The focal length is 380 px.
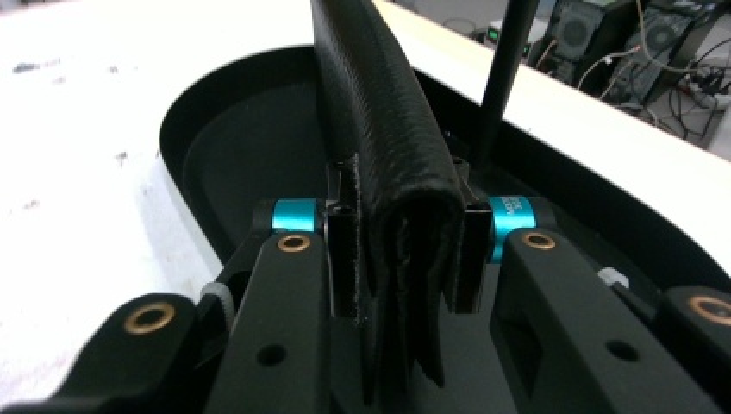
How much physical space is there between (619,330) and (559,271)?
1.5 cm

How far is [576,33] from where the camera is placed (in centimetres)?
121.2

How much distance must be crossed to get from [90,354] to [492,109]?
177 millimetres

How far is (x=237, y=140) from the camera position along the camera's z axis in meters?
0.24

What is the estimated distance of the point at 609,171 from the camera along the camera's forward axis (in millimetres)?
240

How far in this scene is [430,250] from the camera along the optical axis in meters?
0.08

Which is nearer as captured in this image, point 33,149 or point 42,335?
point 42,335

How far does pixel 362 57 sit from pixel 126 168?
0.17m

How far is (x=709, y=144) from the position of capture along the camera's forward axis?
114.7cm

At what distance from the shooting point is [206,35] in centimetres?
34.1

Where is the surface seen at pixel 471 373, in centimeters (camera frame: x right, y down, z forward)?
(4.0, 6.4, 14.2)

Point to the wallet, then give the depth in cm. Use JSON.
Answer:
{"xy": [388, 130], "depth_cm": 8.8}

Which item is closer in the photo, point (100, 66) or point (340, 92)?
point (340, 92)

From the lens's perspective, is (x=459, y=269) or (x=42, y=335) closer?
(x=459, y=269)

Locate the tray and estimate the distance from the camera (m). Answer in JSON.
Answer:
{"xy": [224, 130], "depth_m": 0.242}

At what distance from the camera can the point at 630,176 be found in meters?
0.23

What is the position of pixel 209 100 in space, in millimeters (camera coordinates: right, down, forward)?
(-99, -67, 236)

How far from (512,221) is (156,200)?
0.19m

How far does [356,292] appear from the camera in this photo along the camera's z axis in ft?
0.30
